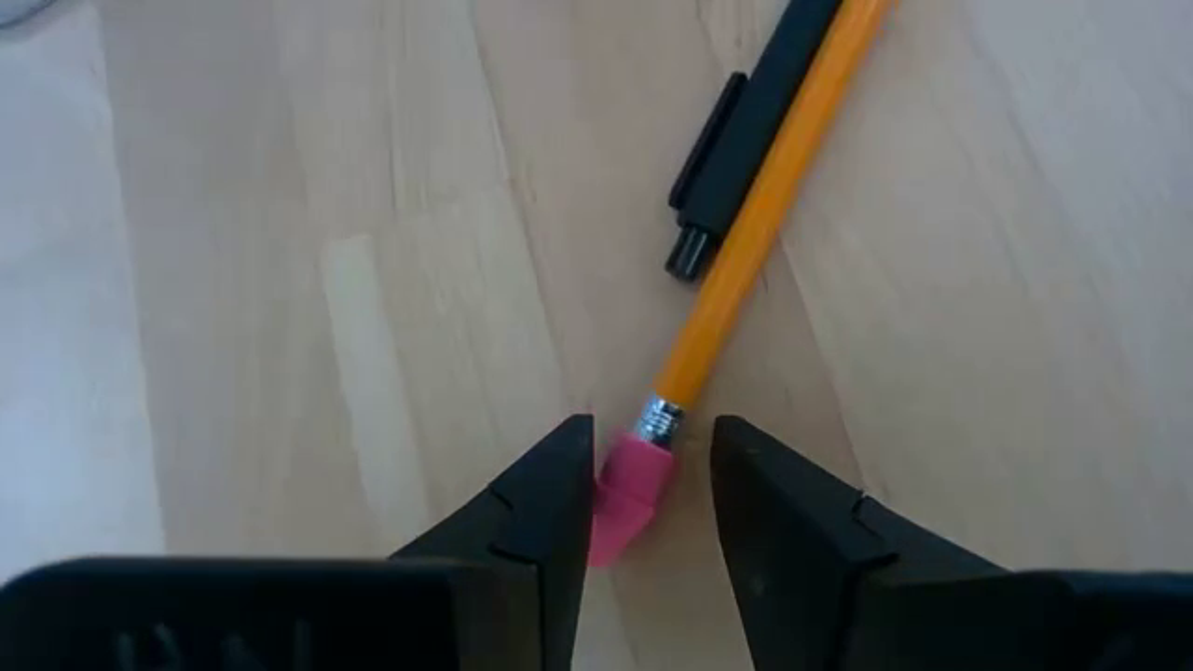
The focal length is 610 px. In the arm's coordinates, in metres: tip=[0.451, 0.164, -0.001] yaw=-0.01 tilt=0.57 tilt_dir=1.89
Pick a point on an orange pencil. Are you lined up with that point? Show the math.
Orange pencil: pixel (636, 472)
Spot straight below the gripper: (657, 446)
Offset right in the image ≈ -0.003 m
Offset up in the image ≈ -0.005 m
Image right, in the arm's axes = (cos(yaw), sin(yaw)) = (cos(-0.01), sin(-0.01)) = (1.000, -0.010)
Image up, in the arm's axes = (-sin(yaw), cos(yaw)) = (0.010, 1.000)
Move = offset right * image right + offset up * image up = -0.003 * (1.000, -0.010) + (-0.005) * (0.010, 1.000) = (-0.003, -0.005) m
New position = tip + move = (0.451, 0.164) + (-0.003, -0.005) = (0.448, 0.159) m
Length of the move = sqrt((-0.003)^2 + (-0.005)^2) = 0.006 m
Lined up (within 0.02 m)? 0.006 < 0.02, so yes
